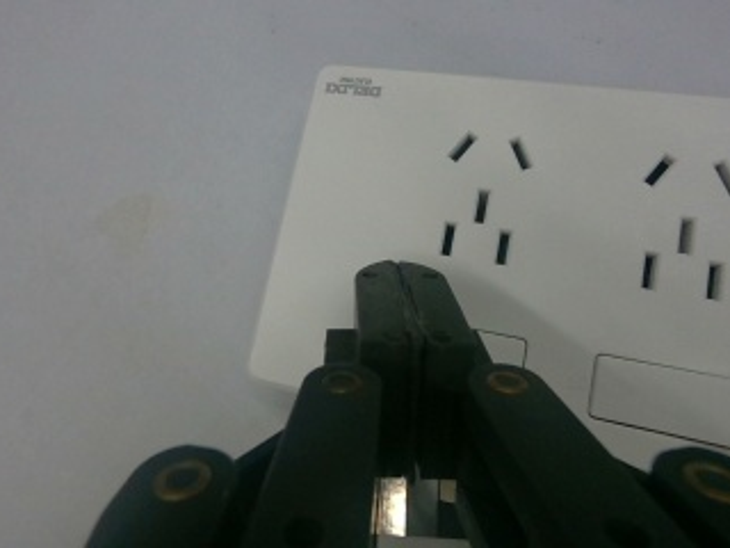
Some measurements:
Q1. Given the spot at pixel (439, 176) and the spot at pixel (108, 297), return the one farther from the camera.
A1. The spot at pixel (108, 297).

Q2. Estimate depth: the spot at pixel (528, 65).
A2. 0.150 meters.

Q3. Calculate the distance from the strip at (603, 192) to the rocker switch at (671, 400).
A3. 0.047 meters.

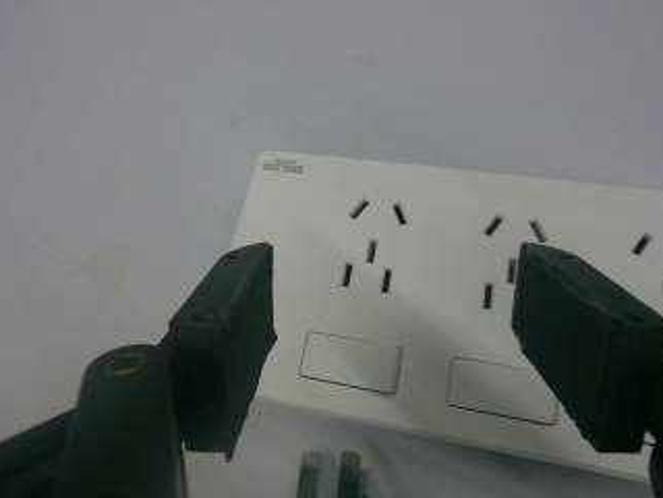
Q4. Given the spot at pixel (367, 46) and the power strip at (579, 223), return the one farther from the camera.
A4. The spot at pixel (367, 46).

Q5. Estimate depth: the spot at pixel (603, 113).
A5. 0.176 meters.

Q6. Calculate the distance from the power strip at (579, 223) to the spot at pixel (639, 54).
A6. 0.100 meters.

